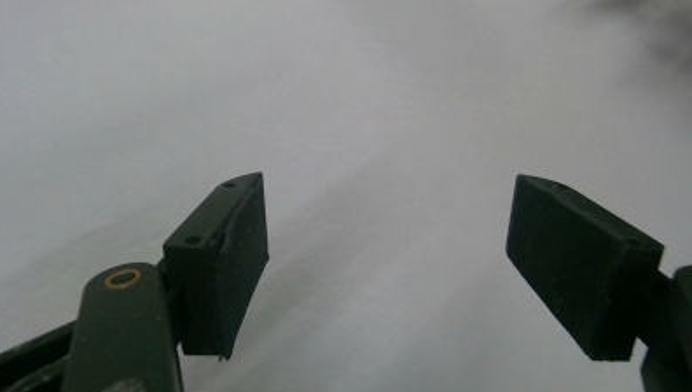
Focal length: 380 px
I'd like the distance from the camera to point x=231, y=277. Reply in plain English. Relative to the camera, point x=231, y=277 sits at a depth of 0.078 metres.
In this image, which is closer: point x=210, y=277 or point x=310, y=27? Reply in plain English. From the camera's viewpoint, the closer of point x=210, y=277 and point x=310, y=27 is point x=210, y=277.
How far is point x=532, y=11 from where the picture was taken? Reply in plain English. The depth of point x=532, y=11 is 0.280 metres.
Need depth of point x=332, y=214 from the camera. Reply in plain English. As far as I can tell, point x=332, y=214 is 0.163 metres from the camera.
